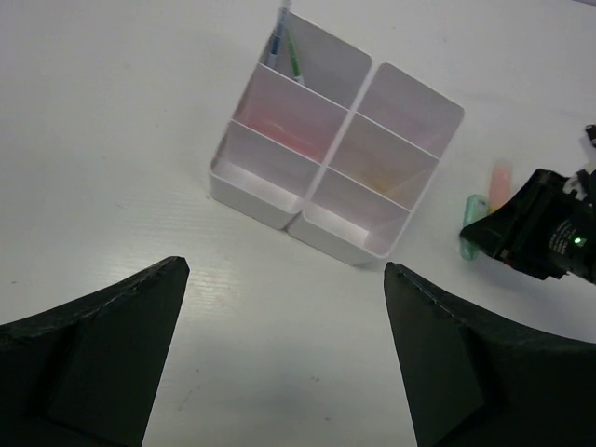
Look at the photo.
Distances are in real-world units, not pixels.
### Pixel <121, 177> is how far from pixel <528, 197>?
409 millimetres.

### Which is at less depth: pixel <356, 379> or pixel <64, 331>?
Pixel <64, 331>.

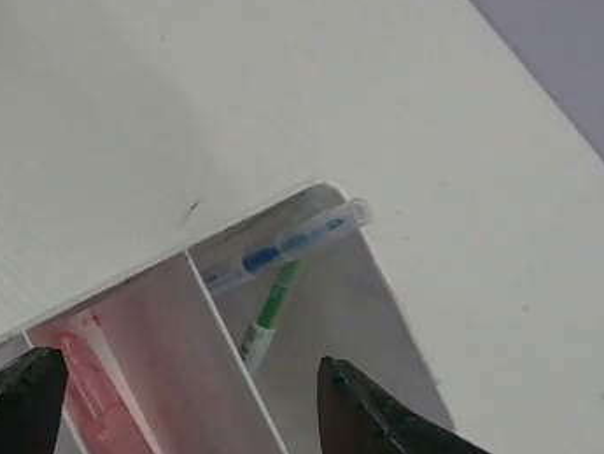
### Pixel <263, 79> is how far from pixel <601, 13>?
220 millimetres.

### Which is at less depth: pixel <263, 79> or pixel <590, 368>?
Pixel <263, 79>.

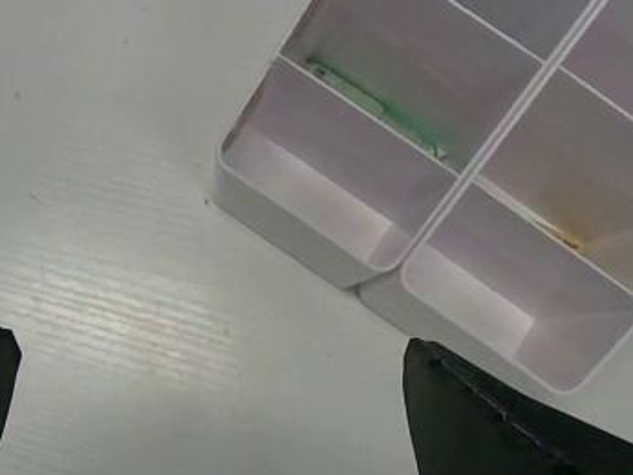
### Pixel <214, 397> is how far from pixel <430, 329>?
112 millimetres.

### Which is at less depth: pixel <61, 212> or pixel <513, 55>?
Pixel <513, 55>.

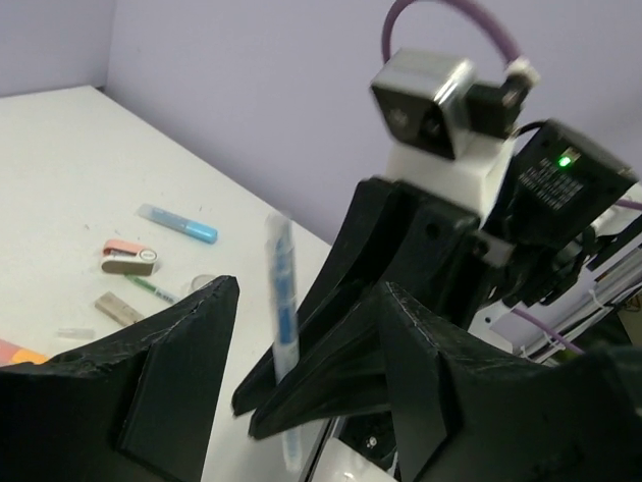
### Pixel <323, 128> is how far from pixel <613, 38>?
425 millimetres.

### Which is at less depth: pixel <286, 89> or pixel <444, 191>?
Pixel <444, 191>.

